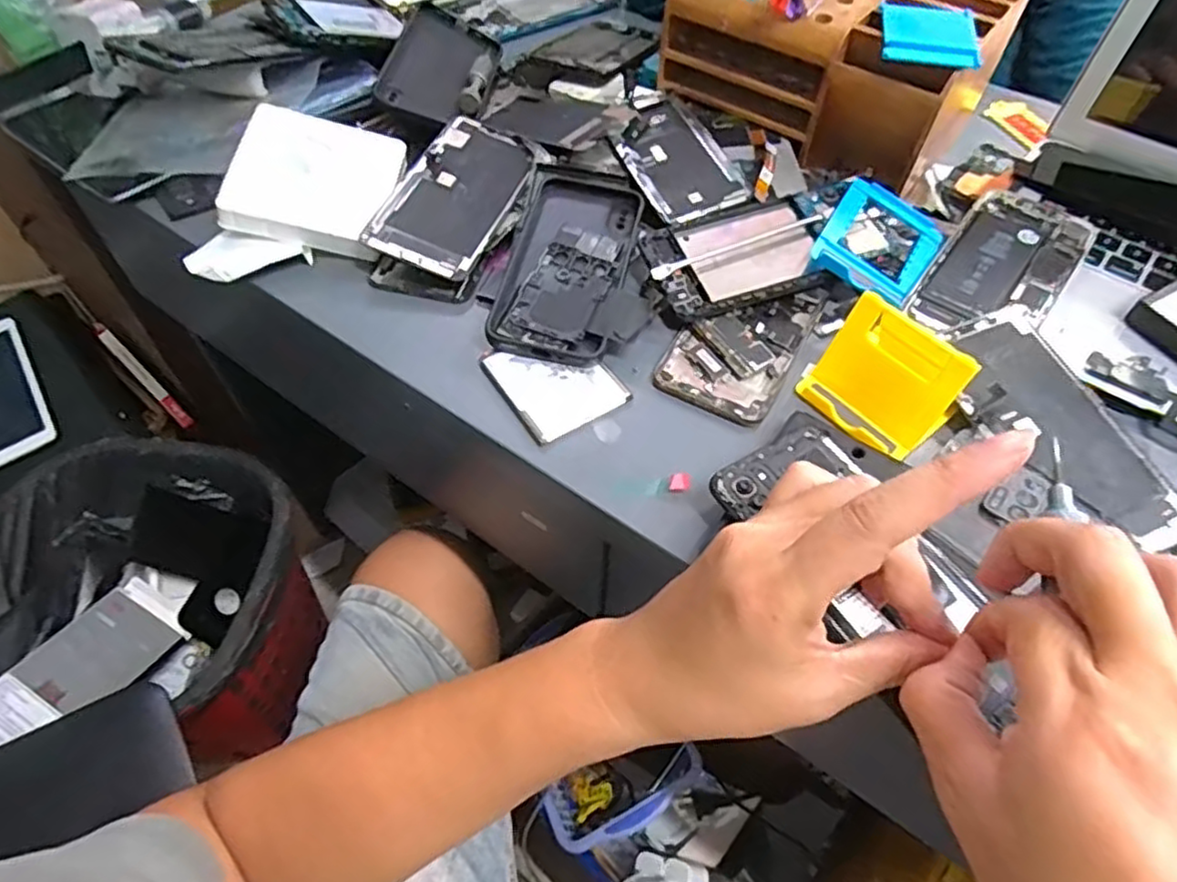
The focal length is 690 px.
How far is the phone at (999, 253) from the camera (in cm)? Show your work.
Opposite edges: (1038, 198), (945, 334)
True span parallel to the image plane ~ 10.5 cm
Span in pixels = sqrt((1038 - 945)**2 + (334 - 198)**2) = 165 px
Distance = focal length * true span / span in pixels = 690 * 10.5 / 165 = 43.9 cm
